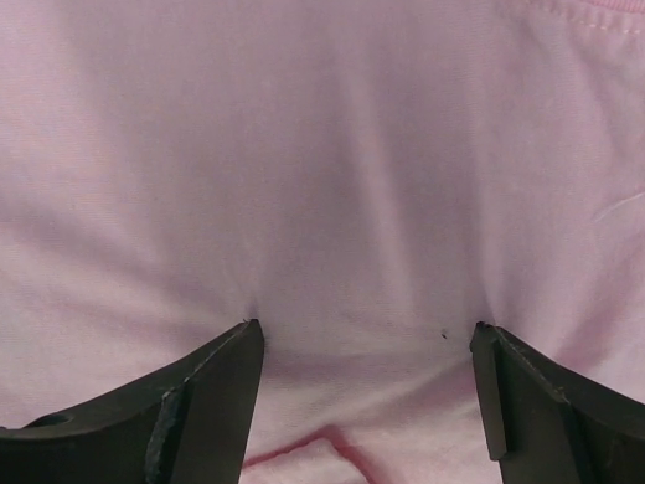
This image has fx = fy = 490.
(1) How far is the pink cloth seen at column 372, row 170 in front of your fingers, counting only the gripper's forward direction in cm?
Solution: 3.0 cm
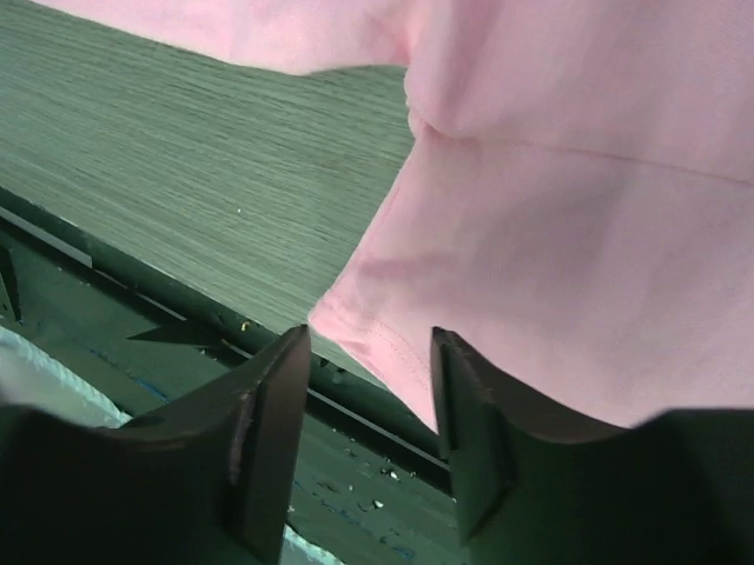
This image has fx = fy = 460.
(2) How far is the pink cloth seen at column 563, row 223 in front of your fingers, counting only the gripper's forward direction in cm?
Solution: 2.1 cm
